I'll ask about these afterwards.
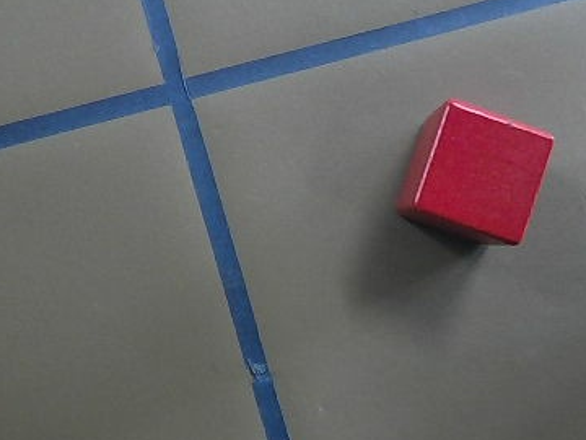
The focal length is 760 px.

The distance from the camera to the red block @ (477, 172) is 306 mm.
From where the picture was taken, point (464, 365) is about 352 mm away.
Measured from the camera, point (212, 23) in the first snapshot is 353 mm away.
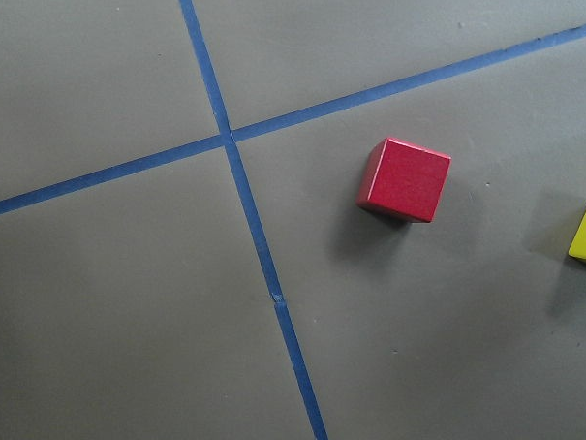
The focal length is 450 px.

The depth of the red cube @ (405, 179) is 311 mm.
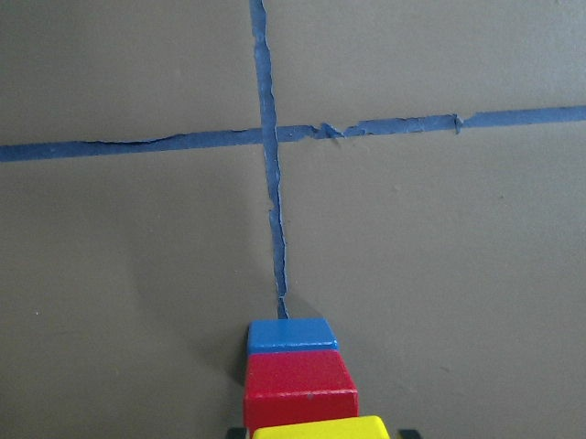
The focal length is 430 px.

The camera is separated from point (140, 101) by 267 mm.
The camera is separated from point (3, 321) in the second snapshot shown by 350 mm.
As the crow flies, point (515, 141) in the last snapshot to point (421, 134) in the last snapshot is 66 mm.
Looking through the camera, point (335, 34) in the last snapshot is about 276 mm away.
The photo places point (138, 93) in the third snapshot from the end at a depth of 352 mm.
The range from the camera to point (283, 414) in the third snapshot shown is 188 mm.
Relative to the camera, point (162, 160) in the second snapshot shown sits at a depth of 354 mm.
